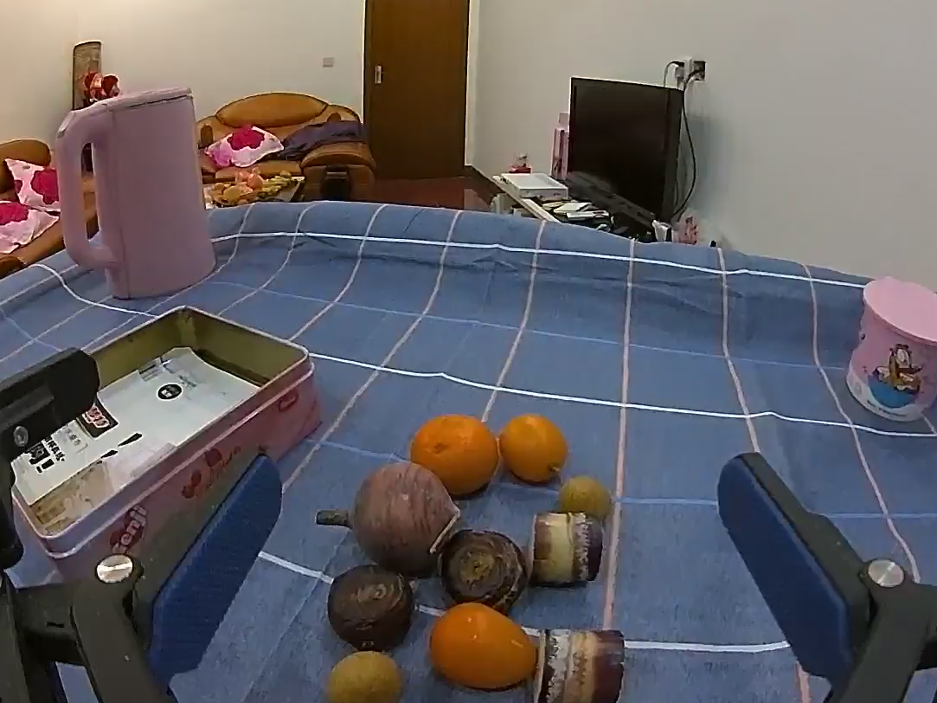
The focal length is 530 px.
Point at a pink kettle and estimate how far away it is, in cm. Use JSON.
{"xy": [152, 248], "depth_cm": 47.0}
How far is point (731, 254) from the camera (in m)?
0.472
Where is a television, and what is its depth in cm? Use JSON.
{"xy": [623, 126], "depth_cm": 180.4}
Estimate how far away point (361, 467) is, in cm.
28.4
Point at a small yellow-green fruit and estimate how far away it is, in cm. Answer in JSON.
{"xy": [363, 685], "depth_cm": 14.8}
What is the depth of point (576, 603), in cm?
20.8
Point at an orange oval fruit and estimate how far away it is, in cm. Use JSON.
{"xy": [455, 447], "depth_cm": 26.3}
